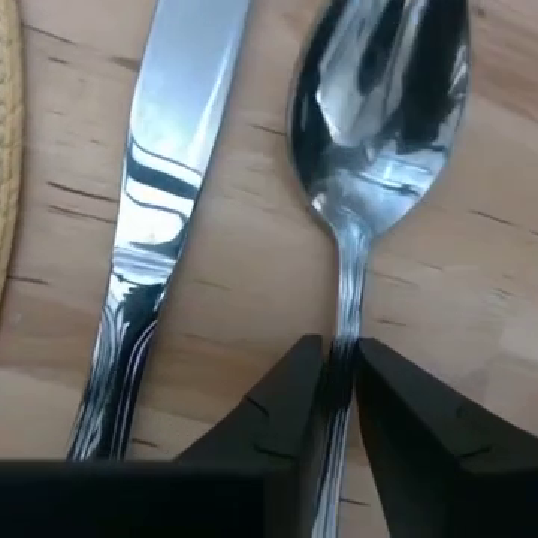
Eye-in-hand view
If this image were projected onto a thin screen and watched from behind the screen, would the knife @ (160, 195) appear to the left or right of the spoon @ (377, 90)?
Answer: Right.
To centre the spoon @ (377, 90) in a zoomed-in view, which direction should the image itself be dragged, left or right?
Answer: Left.
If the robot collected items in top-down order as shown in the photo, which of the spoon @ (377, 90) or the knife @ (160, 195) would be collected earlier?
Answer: The spoon.
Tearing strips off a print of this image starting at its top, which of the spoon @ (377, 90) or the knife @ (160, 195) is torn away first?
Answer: The spoon.
